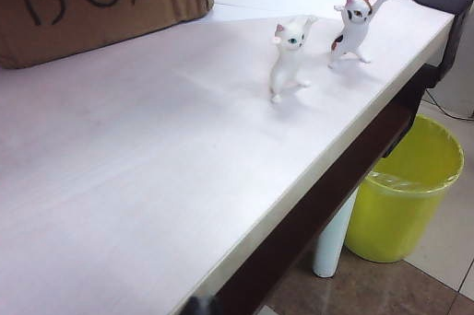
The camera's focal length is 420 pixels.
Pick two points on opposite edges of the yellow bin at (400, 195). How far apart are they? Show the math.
Real span ≈ 33.7 cm
Edge pixels: (362, 256), (442, 126)
Span in pixels = √((442 - 362)² + (256 - 126)²) = 153 px
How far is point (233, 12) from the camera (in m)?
0.396
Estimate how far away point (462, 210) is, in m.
1.065
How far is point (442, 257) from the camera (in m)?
0.970
